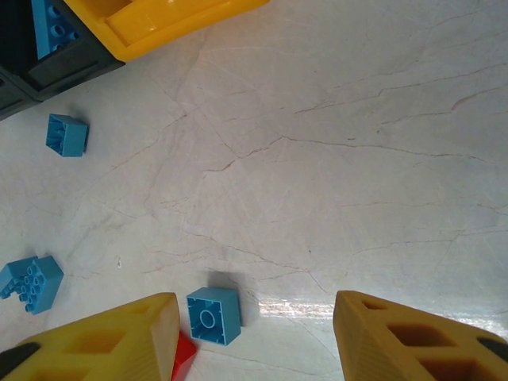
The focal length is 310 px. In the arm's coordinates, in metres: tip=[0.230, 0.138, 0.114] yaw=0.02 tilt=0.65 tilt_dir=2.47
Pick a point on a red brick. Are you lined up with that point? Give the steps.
Red brick: pixel (183, 353)
Going straight down, the gripper lands at: (344, 240)
Gap right in the picture ≈ -0.121 m
Gap up in the picture ≈ -0.100 m
Picture right, in the arm's axes = (cos(yaw), sin(yaw)) = (cos(0.02), sin(0.02)) = (1.000, 0.020)
Picture up, in the arm's axes = (-sin(yaw), cos(yaw)) = (-0.020, 1.000)
Move = gap right × picture right + gap up × picture up = -0.121 × (1.000, 0.020) + (-0.100) × (-0.020, 1.000) = (-0.119, -0.102) m
Goal = tip + move = (0.230, 0.138) + (-0.119, -0.102) = (0.111, 0.036) m
Distance to move = √((-0.119)² + (-0.102)²) = 0.157 m
Lined up (within 0.02 m)? 0.157 ≥ 0.02, so no
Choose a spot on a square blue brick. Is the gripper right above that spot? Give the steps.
Square blue brick: pixel (213, 315)
Going straight down, the gripper lands at: (344, 240)
Gap right in the picture ≈ -0.084 m
Gap up in the picture ≈ -0.057 m
Picture right, in the arm's axes = (cos(yaw), sin(yaw)) = (cos(0.02), sin(0.02)) = (1.000, 0.020)
Picture up, in the arm's axes = (-sin(yaw), cos(yaw)) = (-0.020, 1.000)
Move = gap right × picture right + gap up × picture up = -0.084 × (1.000, 0.020) + (-0.057) × (-0.020, 1.000) = (-0.083, -0.059) m
Goal = tip + move = (0.230, 0.138) + (-0.083, -0.059) = (0.147, 0.079) m
Distance to move = √((-0.083)² + (-0.059)²) = 0.102 m
Lined up (within 0.02 m)? 0.102 ≥ 0.02, so no
